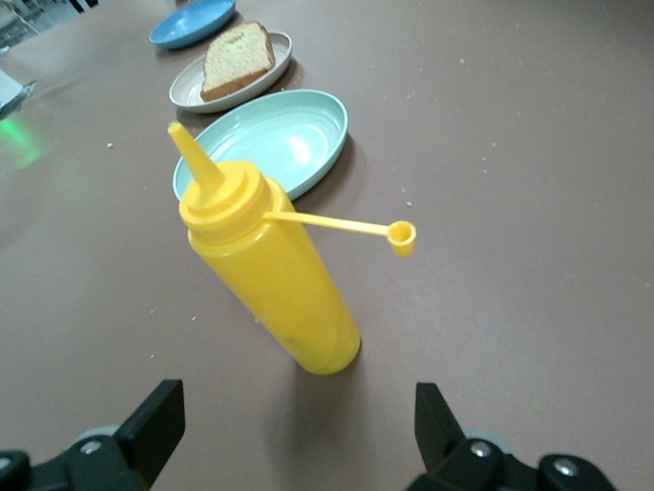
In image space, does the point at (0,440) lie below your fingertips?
yep
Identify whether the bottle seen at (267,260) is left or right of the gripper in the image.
left
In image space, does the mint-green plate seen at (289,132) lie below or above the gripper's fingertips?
above
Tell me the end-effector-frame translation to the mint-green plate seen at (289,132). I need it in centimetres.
left 3.2 centimetres / up 15.6 centimetres / forward 30.8 centimetres
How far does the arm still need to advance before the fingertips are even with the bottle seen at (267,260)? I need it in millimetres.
11 millimetres
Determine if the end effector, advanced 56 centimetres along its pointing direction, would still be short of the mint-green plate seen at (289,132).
nope
